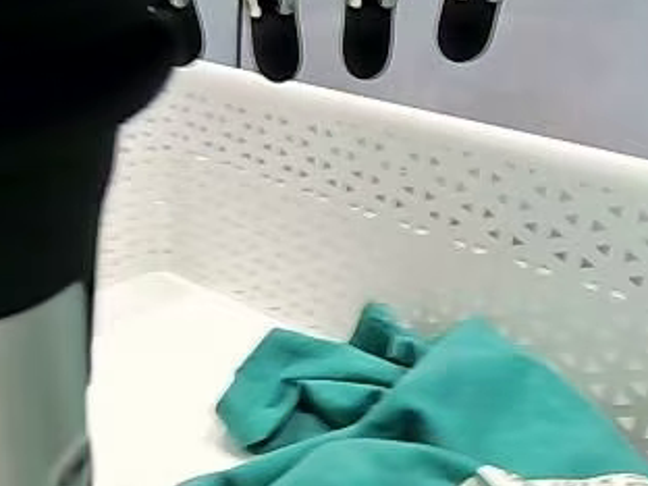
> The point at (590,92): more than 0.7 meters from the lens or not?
no
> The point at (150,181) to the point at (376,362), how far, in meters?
about 0.175 meters
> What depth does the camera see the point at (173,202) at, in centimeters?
about 38.9 centimeters
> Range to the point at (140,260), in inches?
about 15.5 inches
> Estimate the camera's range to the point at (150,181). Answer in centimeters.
about 38.2 centimeters
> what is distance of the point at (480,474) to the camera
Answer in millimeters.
about 182 millimeters
